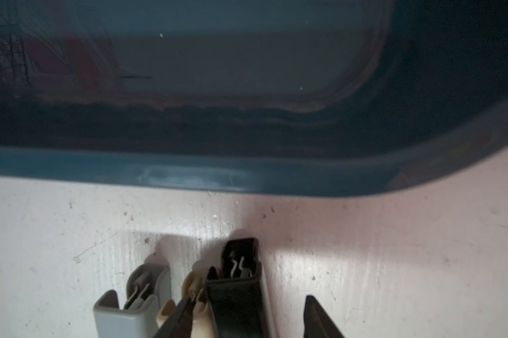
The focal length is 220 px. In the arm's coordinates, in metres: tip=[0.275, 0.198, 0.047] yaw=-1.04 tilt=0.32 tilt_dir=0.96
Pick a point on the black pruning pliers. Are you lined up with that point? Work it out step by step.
Black pruning pliers: pixel (241, 330)
Spot straight below the gripper: (254, 299)
Gap right in the image: about -0.006 m
Gap up in the image: about -0.016 m
Image right, in the arm's axes = (cos(yaw), sin(yaw)) = (cos(-1.04), sin(-1.04)) = (0.506, -0.862)
Image up, in the arm's axes = (-sin(yaw), cos(yaw)) = (0.862, 0.506)
Move = gap right * image right + gap up * image up = -0.006 * (0.506, -0.862) + (-0.016) * (0.862, 0.506) = (-0.017, -0.003) m
New position = tip + move = (0.275, 0.198) + (-0.017, -0.003) = (0.258, 0.195) m
Length of the move = sqrt((-0.017)^2 + (-0.003)^2) = 0.017 m
Lined up (within 0.02 m)? 0.017 < 0.02, so yes
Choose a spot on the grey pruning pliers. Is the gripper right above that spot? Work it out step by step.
Grey pruning pliers: pixel (122, 330)
Spot straight below the gripper: (254, 299)
Gap right in the image: about -0.067 m
Gap up in the image: about -0.022 m
Image right, in the arm's axes = (cos(yaw), sin(yaw)) = (cos(-1.04), sin(-1.04)) = (0.506, -0.862)
Image up, in the arm's axes = (-sin(yaw), cos(yaw)) = (0.862, 0.506)
Move = gap right * image right + gap up * image up = -0.067 * (0.506, -0.862) + (-0.022) * (0.862, 0.506) = (-0.053, 0.047) m
New position = tip + move = (0.275, 0.198) + (-0.053, 0.047) = (0.222, 0.245) m
Length of the move = sqrt((-0.053)^2 + 0.047^2) = 0.071 m
Lined up (within 0.02 m)? 0.071 >= 0.02, so no
